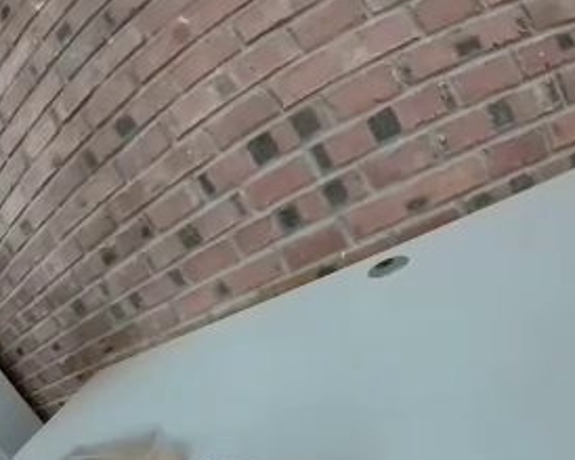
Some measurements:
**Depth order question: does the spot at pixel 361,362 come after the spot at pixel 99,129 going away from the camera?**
no

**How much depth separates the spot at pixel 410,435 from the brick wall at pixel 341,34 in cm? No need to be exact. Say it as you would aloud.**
thirty centimetres

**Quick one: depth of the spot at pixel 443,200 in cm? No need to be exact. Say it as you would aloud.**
fifty centimetres

